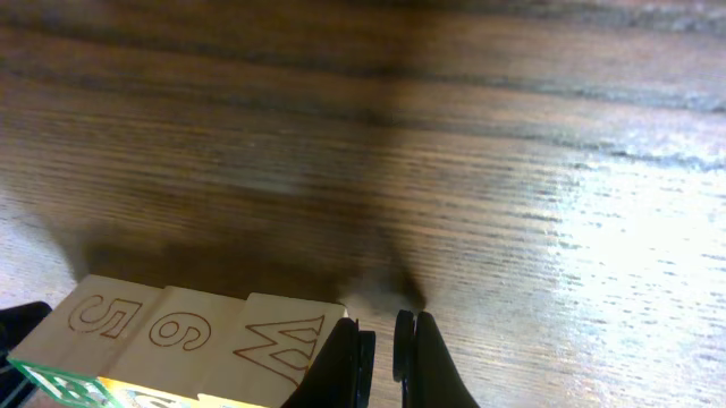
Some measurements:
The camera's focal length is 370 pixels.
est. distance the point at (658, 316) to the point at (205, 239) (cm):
11.0
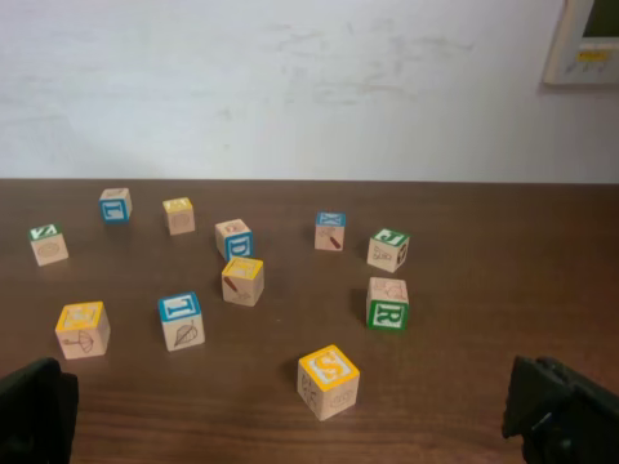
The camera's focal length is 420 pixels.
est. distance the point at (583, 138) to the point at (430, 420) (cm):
50.8
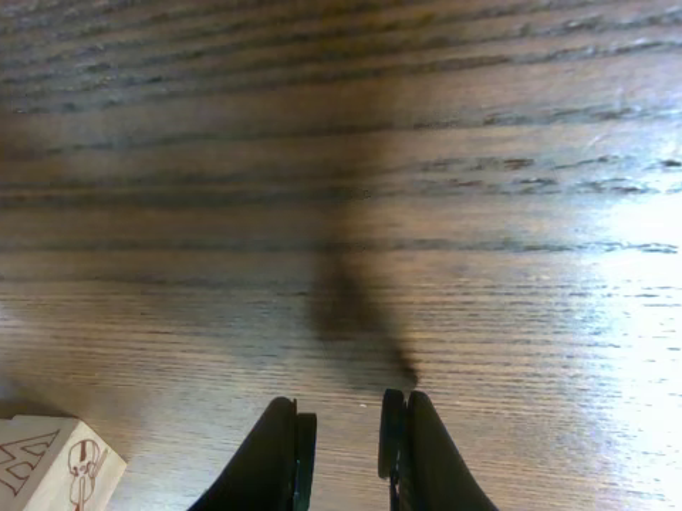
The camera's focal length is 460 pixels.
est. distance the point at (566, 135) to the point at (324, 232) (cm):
3.7
